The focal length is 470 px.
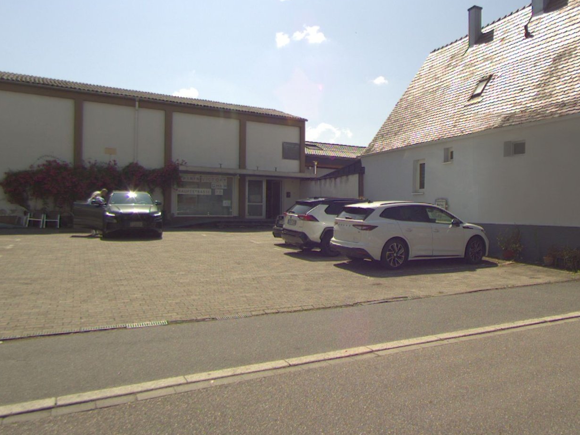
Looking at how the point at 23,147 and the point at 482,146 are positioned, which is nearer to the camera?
the point at 482,146

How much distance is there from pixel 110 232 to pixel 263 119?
11783mm

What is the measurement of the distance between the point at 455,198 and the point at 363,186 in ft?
21.2

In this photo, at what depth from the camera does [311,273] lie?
33.3ft

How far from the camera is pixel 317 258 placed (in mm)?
12488

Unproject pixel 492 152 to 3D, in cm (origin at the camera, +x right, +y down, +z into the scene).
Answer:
(626, -192, 1380)

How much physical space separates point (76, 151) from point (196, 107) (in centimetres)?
599

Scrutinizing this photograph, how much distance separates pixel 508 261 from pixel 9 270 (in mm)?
11594

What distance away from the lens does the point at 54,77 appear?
88.4 ft

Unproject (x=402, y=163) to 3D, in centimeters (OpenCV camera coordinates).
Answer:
(453, -207, 1834)

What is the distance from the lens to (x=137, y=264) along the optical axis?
11017 mm

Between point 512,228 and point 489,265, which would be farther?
point 512,228

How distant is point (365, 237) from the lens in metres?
10.9

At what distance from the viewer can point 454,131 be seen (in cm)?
1524

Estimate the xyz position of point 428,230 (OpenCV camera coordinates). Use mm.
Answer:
(3514, 330, 11555)

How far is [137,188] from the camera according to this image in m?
23.5

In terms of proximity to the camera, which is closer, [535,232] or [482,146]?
[535,232]

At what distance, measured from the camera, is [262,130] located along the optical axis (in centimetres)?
2690

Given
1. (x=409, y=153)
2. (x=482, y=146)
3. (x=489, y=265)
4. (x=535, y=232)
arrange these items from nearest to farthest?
1. (x=489, y=265)
2. (x=535, y=232)
3. (x=482, y=146)
4. (x=409, y=153)

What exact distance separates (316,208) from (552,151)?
652 centimetres

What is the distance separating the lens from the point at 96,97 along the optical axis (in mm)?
22835

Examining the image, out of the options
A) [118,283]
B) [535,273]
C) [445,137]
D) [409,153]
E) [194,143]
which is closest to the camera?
[118,283]

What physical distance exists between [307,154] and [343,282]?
22.3 metres
